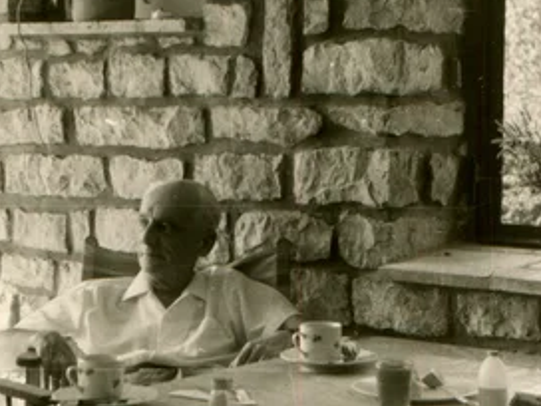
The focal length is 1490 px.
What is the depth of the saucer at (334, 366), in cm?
311.3
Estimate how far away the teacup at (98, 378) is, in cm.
273.8
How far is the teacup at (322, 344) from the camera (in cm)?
313.5
